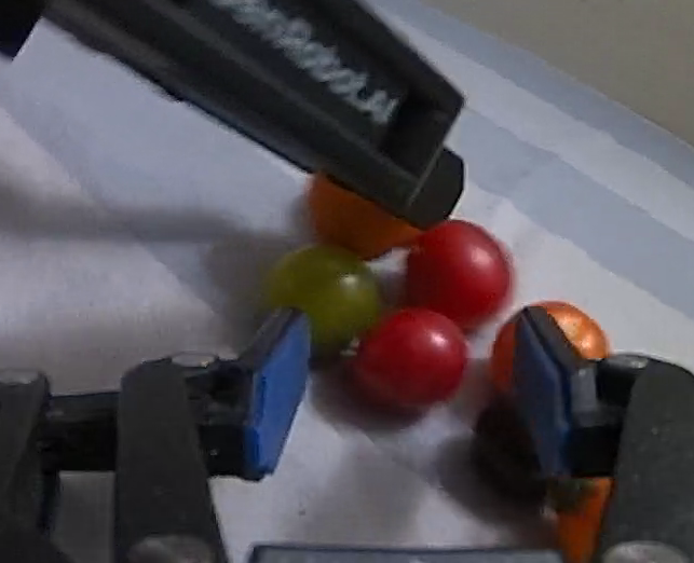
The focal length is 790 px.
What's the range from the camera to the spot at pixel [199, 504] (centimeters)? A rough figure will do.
roughly 7 centimeters

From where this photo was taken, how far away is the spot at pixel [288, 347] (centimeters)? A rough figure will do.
roughly 12 centimeters

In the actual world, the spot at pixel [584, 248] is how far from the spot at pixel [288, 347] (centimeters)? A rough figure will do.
roughly 17 centimeters

